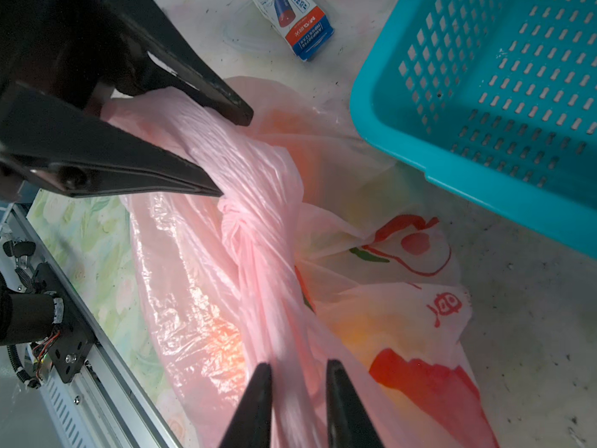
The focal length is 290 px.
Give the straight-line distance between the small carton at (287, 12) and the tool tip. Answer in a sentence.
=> Distance from the claw tips to the small carton at (287, 12) is estimated at 0.36 metres.
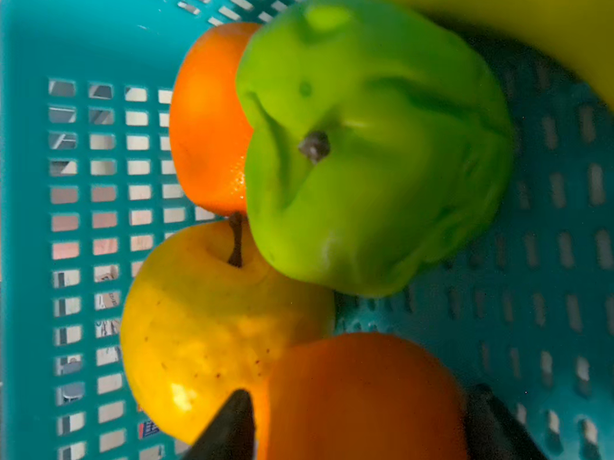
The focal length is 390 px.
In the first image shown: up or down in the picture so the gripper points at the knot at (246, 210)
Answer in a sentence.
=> In my own camera frame, to point at the knot at (246, 210) I have to go up.
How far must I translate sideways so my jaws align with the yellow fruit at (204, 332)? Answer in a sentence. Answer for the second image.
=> The horizontal offset in the image from the tool tip to the yellow fruit at (204, 332) is 0.04 metres left.
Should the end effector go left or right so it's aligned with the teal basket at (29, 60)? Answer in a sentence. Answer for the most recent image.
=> In the photo, the teal basket at (29, 60) is found to the left of the gripper.
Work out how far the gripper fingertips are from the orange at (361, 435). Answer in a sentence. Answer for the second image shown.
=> The distance separating the orange at (361, 435) from the fingertips is 0.02 metres.
